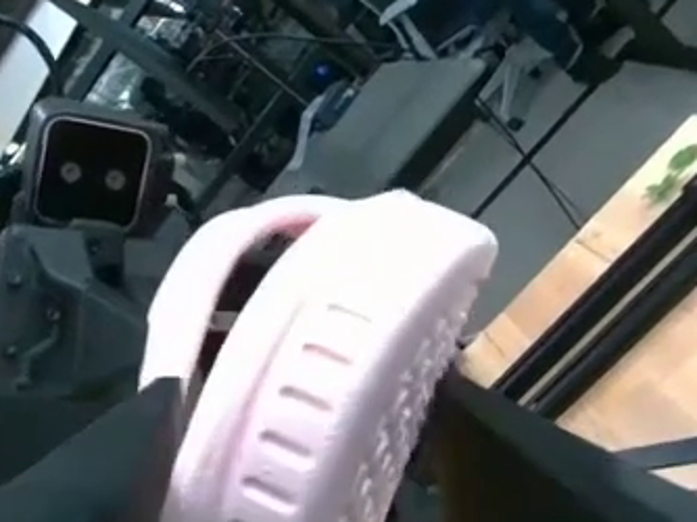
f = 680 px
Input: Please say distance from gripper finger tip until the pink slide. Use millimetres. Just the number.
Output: 30
